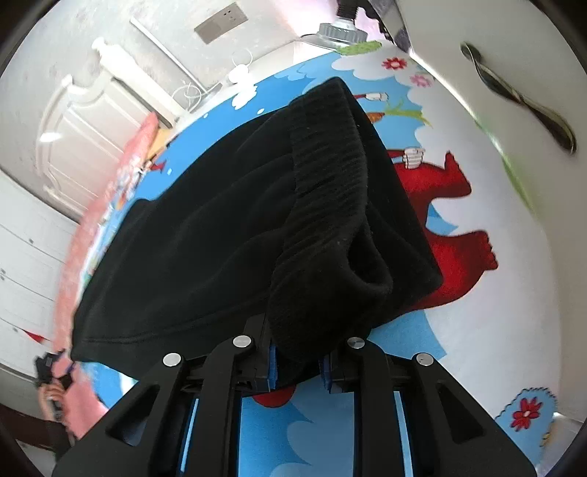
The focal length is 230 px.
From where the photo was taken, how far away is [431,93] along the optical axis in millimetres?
162

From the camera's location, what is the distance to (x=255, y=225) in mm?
164

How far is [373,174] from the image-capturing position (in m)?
0.140

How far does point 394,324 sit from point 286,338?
69 millimetres

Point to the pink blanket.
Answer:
(80, 247)

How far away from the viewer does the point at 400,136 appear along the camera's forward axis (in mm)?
161

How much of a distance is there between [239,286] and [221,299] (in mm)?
19

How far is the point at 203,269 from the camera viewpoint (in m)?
0.174

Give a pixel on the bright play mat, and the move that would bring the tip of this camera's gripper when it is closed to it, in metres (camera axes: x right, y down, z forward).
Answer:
(488, 279), offset (0.112, -0.016, -0.034)

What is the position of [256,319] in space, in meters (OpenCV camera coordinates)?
(-0.017, 0.033, 0.095)

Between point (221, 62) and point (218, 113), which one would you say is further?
point (221, 62)

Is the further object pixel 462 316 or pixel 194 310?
pixel 194 310

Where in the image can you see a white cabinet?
(24, 263)

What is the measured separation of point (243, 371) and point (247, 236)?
0.110 metres

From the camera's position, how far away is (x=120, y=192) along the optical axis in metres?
0.576

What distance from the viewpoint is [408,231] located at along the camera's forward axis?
126 mm

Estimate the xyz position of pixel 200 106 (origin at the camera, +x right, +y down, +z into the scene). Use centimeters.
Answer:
(-30.7, -44.3, 58.7)

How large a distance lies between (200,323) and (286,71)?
1.346ft

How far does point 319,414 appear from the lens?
0.110 meters

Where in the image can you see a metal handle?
[521, 99]

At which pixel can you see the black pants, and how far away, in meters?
(228, 235), 0.172 meters

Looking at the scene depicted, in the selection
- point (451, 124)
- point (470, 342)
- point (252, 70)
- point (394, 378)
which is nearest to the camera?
point (394, 378)
